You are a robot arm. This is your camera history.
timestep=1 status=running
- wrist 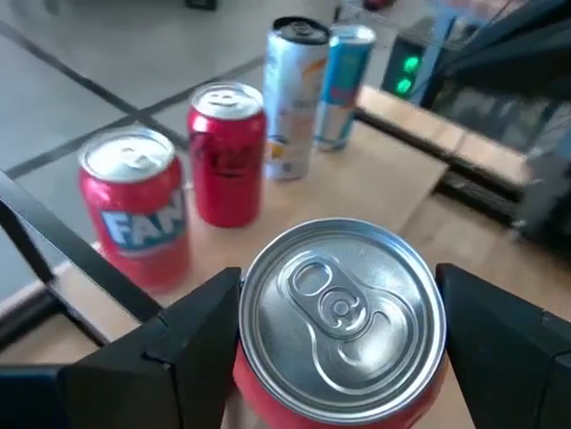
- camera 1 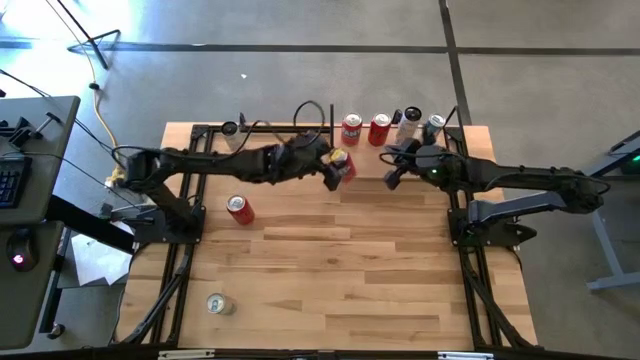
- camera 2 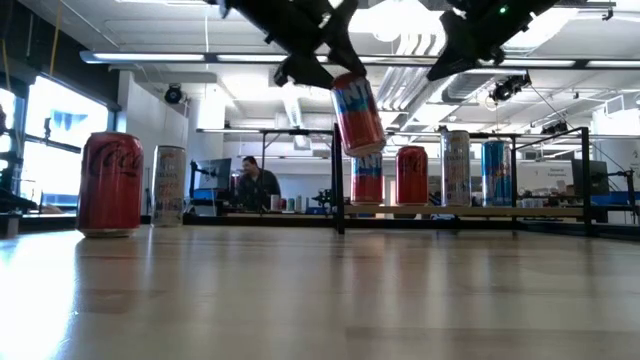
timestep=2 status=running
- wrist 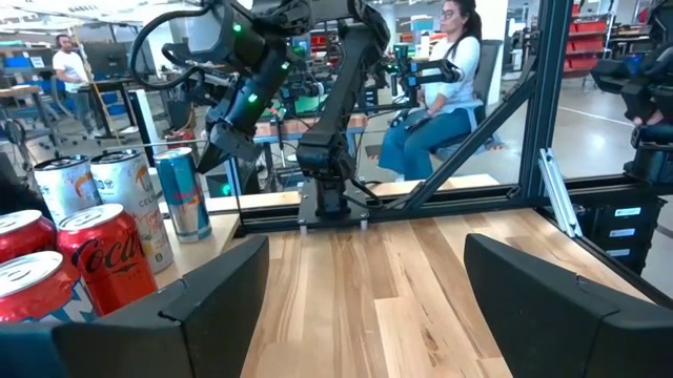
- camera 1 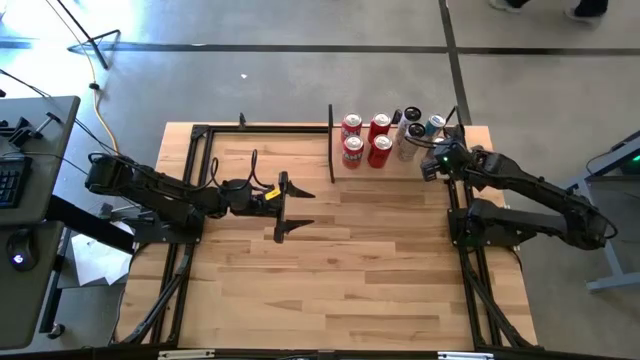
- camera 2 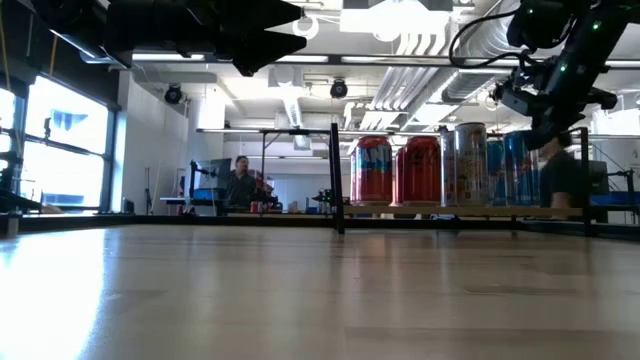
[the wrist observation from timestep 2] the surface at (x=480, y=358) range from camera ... 13.4 inches
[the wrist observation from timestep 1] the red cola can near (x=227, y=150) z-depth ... 11.8 inches
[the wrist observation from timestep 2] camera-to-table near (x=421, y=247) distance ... 21.0 inches
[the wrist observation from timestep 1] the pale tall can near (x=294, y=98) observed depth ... 13.7 inches
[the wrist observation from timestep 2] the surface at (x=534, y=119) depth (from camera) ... 22.1 inches
